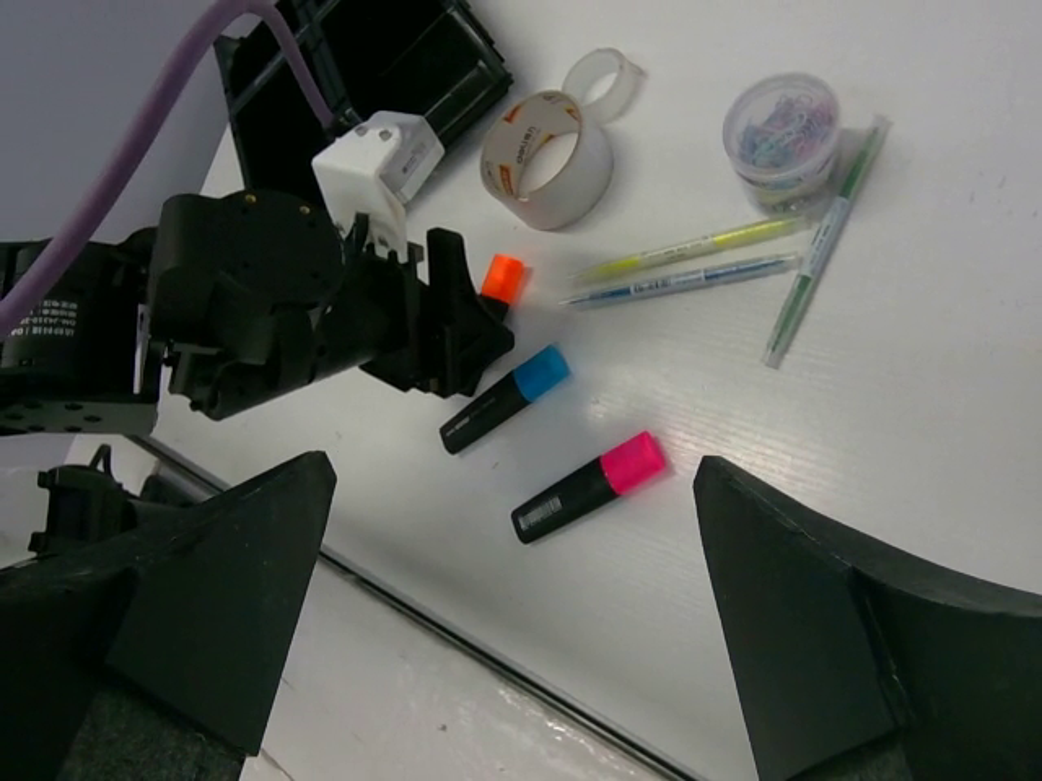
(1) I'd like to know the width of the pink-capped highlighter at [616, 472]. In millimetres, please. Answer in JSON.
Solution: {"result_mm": 25}
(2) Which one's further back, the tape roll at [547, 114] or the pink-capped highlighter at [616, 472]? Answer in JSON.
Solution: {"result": "tape roll"}
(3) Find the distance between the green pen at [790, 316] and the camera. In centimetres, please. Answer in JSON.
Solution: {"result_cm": 35.1}
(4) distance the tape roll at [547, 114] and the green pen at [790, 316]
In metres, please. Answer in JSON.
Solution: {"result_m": 0.231}
